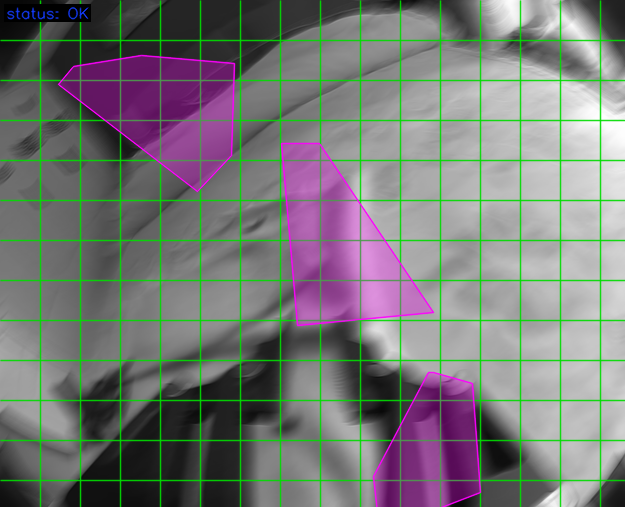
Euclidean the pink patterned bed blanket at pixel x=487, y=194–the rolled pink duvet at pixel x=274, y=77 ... 744 mm
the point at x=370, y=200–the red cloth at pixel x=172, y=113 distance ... 1158 mm
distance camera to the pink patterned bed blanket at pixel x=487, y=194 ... 205 mm
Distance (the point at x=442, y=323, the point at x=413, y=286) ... 44 mm
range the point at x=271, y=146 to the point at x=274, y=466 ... 612 mm
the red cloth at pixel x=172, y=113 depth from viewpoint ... 861 mm
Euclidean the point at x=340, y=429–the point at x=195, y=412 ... 138 mm
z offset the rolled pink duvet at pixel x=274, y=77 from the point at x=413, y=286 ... 417 mm
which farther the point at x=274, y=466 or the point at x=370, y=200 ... The point at x=370, y=200
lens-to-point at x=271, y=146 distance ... 544 mm
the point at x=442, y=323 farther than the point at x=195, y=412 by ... 107 mm
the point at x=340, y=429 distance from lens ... 155 mm
